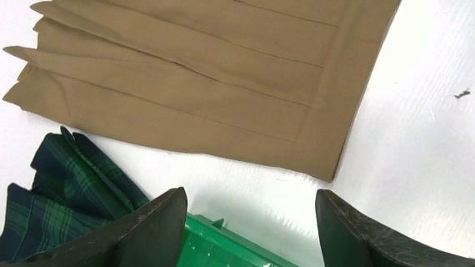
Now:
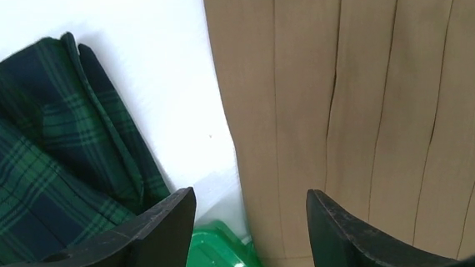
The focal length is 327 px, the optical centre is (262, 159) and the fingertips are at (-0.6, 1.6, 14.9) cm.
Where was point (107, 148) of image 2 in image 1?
[100, 188]
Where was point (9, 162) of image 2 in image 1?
[45, 221]
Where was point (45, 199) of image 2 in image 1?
[69, 238]
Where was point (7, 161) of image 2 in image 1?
[44, 222]
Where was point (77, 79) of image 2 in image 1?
[70, 149]
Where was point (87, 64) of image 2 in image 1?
[79, 142]
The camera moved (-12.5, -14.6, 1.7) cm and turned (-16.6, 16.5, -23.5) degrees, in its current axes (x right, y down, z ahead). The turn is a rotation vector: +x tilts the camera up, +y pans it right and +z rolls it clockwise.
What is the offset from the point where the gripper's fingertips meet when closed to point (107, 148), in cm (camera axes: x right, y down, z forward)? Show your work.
Same point in image 1: (100, 188)
Lens distortion: small
Without the rotation = (100, 188) rotated by (16.6, -16.5, 23.5) degrees = (-28, -21)
Parallax in y = -21 - 148 = -169 px
Pixels from centre = -21 - 159 = -180 px
Depth = (focal length × move down - pixels from centre × move ahead) / parallax = (327 × (-14.6) - (-180) × 1.7) / (-169) = (-4774.2 - (-306)) / (-169) = -4468.2 / (-169) = 26.4 cm
Right of the camera = (x - centre x) × depth / focal length = (107 - 262) × 26.4 / 327 = -12.5 cm
Down from the camera = (y - centre y) × depth / focal length = (148 - 159) × 26.4 / 327 = -0.9 cm
Offset = (right, down, depth) - fingertips = (-12.5, -0.9, 26.4) - (-0.6, 1.6, 14.9) = (-11.9, -2.5, 11.5) cm
Between the fingers? no
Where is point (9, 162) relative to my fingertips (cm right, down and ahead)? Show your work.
Same point in image 1: (45, 221)
Lens distortion: small
Without the rotation = (45, 221) rotated by (16.6, -16.5, 23.5) degrees = (-126, -15)
Parallax in y = -15 - 162 = -177 px
Pixels from centre = -15 - 159 = -174 px
Depth = (focal length × move down - pixels from centre × move ahead) / parallax = (327 × (-14.6) - (-174) × 1.7) / (-177) = (-4774.2 - (-295.8)) / (-177) = -4478.4 / (-177) = 25.3 cm
Right of the camera ≈ -19.8 cm
Down from the camera ≈ 0.3 cm
Offset = (right, down, depth) - fingertips = (-19.8, 0.3, 25.3) - (-0.6, 1.6, 14.9) = (-19.2, -1.3, 10.4) cm
Between the fingers? no
